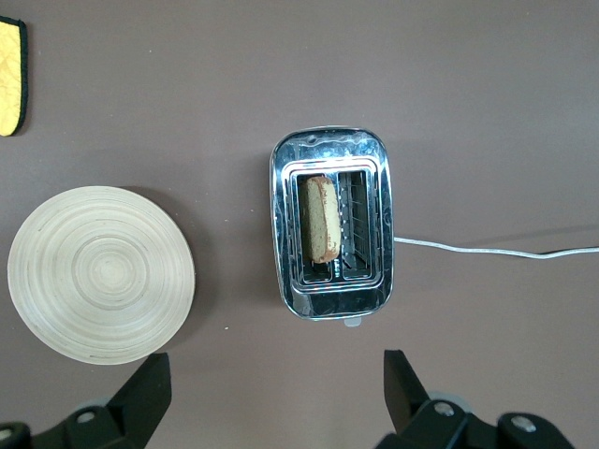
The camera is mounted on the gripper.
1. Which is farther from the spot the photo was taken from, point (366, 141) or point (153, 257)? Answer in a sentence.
Point (153, 257) is the farther one.
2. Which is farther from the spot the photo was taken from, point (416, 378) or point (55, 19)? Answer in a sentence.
Point (55, 19) is the farther one.
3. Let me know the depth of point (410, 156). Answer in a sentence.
Point (410, 156) sits about 63.5 centimetres away.
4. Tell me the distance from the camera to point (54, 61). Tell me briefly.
59.0 centimetres, roughly.
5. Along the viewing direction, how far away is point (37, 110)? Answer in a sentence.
It's about 59.7 centimetres away.
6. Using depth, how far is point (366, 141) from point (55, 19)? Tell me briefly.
About 54.8 centimetres.
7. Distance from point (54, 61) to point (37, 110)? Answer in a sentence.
That's roughly 8.6 centimetres.
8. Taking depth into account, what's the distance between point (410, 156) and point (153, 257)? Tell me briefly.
Around 47.8 centimetres, point to point.
